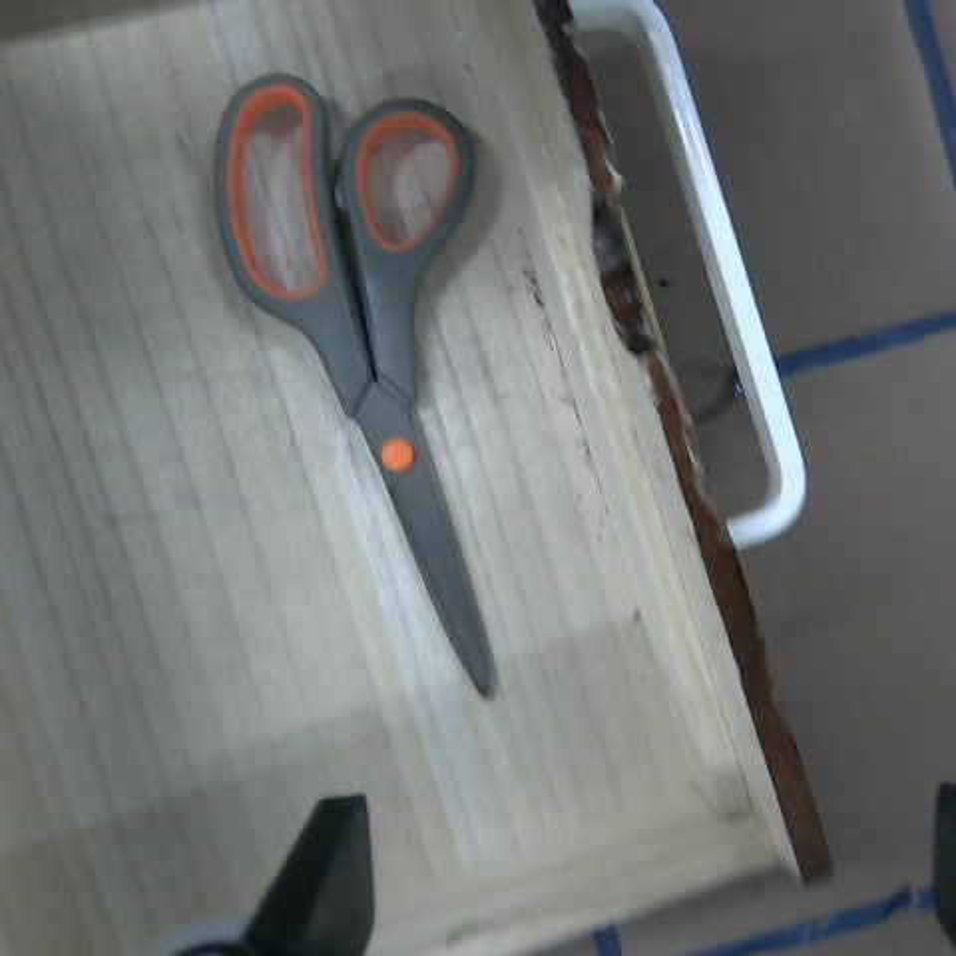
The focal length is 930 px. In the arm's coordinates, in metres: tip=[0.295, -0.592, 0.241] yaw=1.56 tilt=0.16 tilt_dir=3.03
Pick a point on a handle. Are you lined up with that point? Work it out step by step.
Handle: at (686, 154)
Going straight down, the gripper lands at: (611, 682)
Offset right in the image ~ 0.022 m
Offset up in the image ~ 0.154 m
Image right, in the arm's axes = (cos(yaw), sin(yaw)) = (cos(1.56), sin(1.56)) = (0.011, 1.000)
Image up, in the arm's axes = (-sin(yaw), cos(yaw)) = (-1.000, 0.011)
Move = offset right * image right + offset up * image up = 0.022 * (0.011, 1.000) + 0.154 * (-1.000, 0.011) = (-0.154, 0.024) m
Goal = tip + move = (0.295, -0.592) + (-0.154, 0.024) = (0.141, -0.568) m
Distance to move = sqrt((-0.154)**2 + 0.024**2) = 0.156 m
Lined up (within 0.02 m)? 0.156 >= 0.02, so no
